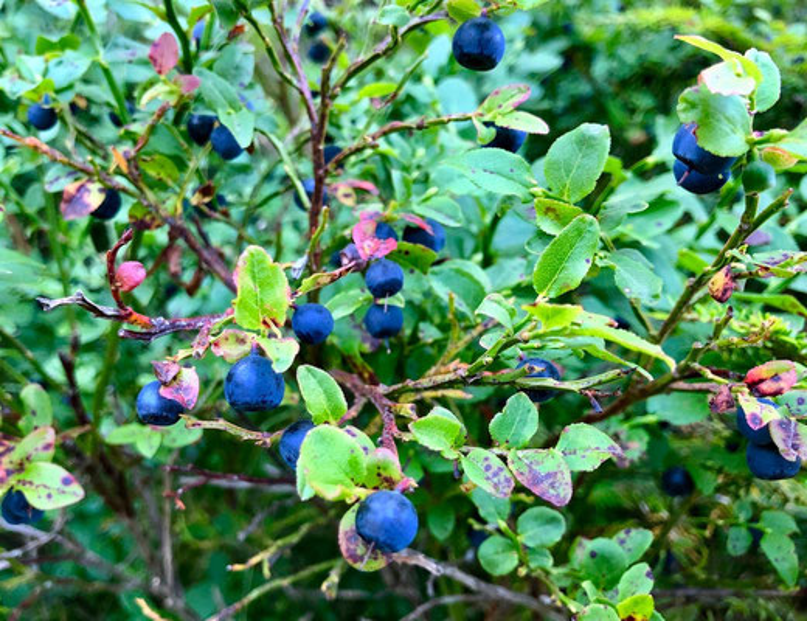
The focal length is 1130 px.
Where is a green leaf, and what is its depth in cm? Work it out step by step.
Location: (495, 171)
Endpoints: (447, 160), (534, 183)
Apparent span = sqrt((534 - 447)**2 + (183 - 160)**2) = 90 px
Physical span ~ 1.4 cm
Depth = focal length * physical span / apparent span = 1130 * 1.4 / 90 = 17.6 cm
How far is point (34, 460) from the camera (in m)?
0.182
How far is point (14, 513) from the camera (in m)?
0.185
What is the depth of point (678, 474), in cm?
21.8
